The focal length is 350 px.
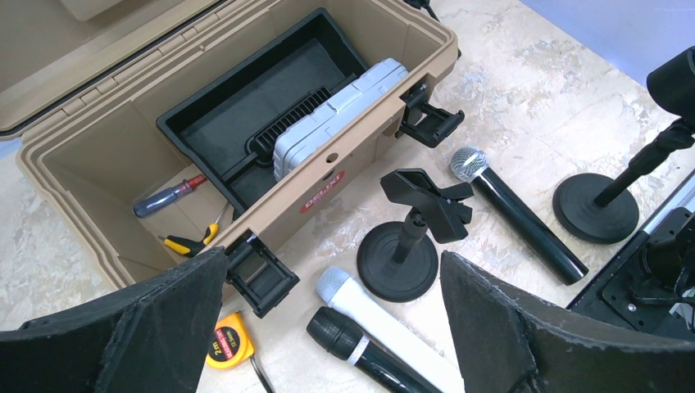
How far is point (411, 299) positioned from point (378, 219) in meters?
0.120

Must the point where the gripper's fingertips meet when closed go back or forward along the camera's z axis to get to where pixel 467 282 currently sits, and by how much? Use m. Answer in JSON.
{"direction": "back", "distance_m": 0.035}

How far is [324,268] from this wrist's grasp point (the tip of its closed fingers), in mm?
342

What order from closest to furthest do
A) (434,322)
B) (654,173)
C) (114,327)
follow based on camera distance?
(114,327) → (434,322) → (654,173)

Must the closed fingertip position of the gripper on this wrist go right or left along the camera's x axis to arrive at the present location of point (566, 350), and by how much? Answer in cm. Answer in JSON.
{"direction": "right", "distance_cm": 4.7}

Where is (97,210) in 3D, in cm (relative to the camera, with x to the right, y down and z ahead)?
(-26.9, 1.2, 36.6)

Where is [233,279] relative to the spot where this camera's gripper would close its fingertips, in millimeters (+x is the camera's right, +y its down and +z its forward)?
(-108, 54, 193)

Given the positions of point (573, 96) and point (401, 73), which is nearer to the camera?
point (401, 73)

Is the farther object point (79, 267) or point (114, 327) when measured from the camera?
point (79, 267)

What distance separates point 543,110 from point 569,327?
1.994ft

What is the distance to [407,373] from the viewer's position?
40.5 cm

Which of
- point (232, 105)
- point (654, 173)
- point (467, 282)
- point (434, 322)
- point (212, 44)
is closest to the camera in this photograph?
point (467, 282)

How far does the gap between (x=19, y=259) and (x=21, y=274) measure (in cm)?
2.3

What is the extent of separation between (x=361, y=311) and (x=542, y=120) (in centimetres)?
43.1

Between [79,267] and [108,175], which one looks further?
[79,267]

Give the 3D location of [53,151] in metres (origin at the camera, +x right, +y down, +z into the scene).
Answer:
(-0.311, -0.050, 0.361)

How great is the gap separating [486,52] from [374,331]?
1.716 ft

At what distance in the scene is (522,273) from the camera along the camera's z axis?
47.9 cm

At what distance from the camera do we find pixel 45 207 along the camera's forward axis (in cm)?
51.1

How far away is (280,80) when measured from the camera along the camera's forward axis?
51.3cm

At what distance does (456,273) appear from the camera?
4.91 inches

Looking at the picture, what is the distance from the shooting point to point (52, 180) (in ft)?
1.138

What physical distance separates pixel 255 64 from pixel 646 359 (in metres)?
0.503

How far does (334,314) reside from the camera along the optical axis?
42.3 cm

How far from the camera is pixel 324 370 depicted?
0.432 meters

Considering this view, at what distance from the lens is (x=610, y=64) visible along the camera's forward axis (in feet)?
2.055

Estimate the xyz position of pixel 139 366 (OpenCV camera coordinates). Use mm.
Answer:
(-52, 40, 84)
